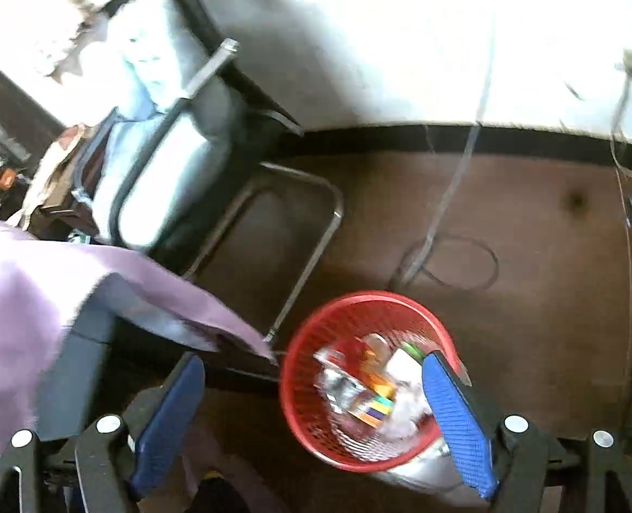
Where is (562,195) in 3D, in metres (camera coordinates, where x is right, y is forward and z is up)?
(0.668, 0.721, 0.174)

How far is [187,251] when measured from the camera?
2.014ft

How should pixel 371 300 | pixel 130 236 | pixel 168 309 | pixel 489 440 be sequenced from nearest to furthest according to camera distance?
pixel 489 440, pixel 168 309, pixel 371 300, pixel 130 236

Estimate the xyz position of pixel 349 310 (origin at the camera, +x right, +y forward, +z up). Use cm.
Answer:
(4.1, 41.3, -6.8)

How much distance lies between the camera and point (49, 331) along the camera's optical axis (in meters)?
0.174

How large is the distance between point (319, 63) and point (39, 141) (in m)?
1.657

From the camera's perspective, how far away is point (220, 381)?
42.5cm

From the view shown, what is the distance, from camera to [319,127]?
104.6 cm

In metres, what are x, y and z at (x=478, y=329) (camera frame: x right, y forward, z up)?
(0.374, 0.696, -0.167)

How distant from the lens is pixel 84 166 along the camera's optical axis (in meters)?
0.796

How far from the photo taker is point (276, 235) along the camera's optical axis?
1.099 m

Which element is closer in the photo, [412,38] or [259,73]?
[412,38]

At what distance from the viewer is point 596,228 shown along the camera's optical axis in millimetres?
639

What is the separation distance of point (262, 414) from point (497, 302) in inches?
26.71

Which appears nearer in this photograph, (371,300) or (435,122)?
(371,300)

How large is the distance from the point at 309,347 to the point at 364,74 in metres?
0.711

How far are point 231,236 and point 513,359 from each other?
0.993 m

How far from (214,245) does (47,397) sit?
1071mm

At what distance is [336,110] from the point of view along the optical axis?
94.7cm

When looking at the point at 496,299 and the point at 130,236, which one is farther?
the point at 496,299

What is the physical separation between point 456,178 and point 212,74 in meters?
0.712

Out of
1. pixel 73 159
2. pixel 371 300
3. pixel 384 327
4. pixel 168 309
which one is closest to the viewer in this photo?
pixel 168 309

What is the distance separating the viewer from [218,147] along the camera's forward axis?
0.576m
